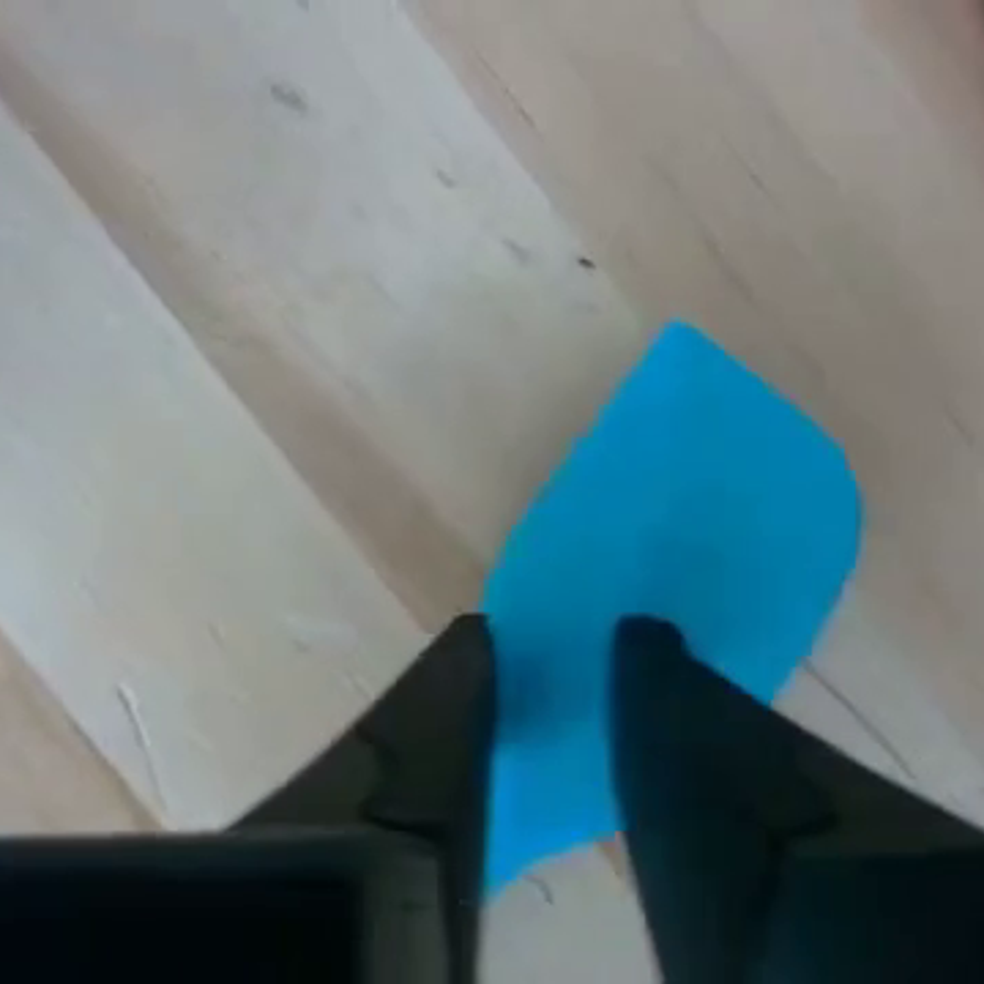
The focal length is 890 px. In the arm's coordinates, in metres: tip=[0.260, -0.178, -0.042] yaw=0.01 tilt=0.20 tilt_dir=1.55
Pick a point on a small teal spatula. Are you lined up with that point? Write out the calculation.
Small teal spatula: at (681, 520)
Spot straight below the gripper: (551, 654)
Gap right in the image ≈ 0.014 m
Gap up in the image ≈ 0.018 m
Image right, in the arm's axes = (cos(yaw), sin(yaw)) = (cos(0.01), sin(0.01)) = (1.000, 0.010)
Image up, in the arm's axes = (-sin(yaw), cos(yaw)) = (-0.010, 1.000)
Move = gap right × image right + gap up × image up = 0.014 × (1.000, 0.010) + 0.018 × (-0.010, 1.000) = (0.014, 0.018) m
Target = tip + move = (0.260, -0.178) + (0.014, 0.018) = (0.274, -0.160) m
Length of the move = √(0.014² + 0.018²) = 0.023 m
Lined up (within 0.02 m)? 0.023 ≥ 0.02, so no
